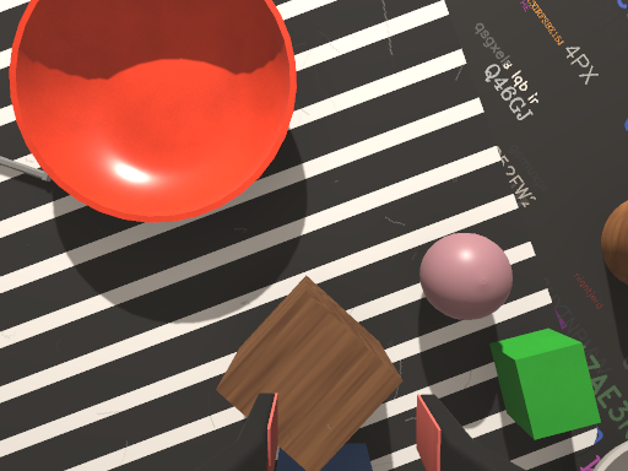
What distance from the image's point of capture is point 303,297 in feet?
0.53

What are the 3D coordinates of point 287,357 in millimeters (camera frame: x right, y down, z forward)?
(-11, 50, 161)

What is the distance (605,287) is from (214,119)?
0.764 ft

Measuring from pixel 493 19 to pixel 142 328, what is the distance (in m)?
0.25

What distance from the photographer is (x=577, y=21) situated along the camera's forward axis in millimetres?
214

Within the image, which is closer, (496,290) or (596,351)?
(496,290)

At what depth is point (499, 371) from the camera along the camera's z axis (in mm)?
213

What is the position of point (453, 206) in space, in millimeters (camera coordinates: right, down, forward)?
(76, -16, 215)

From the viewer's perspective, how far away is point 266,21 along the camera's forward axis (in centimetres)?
18.9

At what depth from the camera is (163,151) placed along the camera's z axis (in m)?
0.21

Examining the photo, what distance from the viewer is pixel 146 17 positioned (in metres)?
0.20

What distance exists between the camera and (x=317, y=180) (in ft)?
0.70

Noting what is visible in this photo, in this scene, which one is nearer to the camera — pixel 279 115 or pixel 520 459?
pixel 279 115

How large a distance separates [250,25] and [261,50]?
0.52 inches

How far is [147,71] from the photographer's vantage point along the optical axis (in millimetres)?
207

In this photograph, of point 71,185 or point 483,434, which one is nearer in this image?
point 71,185

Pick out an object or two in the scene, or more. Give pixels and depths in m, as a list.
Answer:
- ball (466, 276): 0.174 m
- bowl (152, 99): 0.207 m
- cube (312, 374): 0.162 m
- hex key (25, 168): 0.208 m
- block (545, 383): 0.191 m

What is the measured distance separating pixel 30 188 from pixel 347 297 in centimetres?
18.1
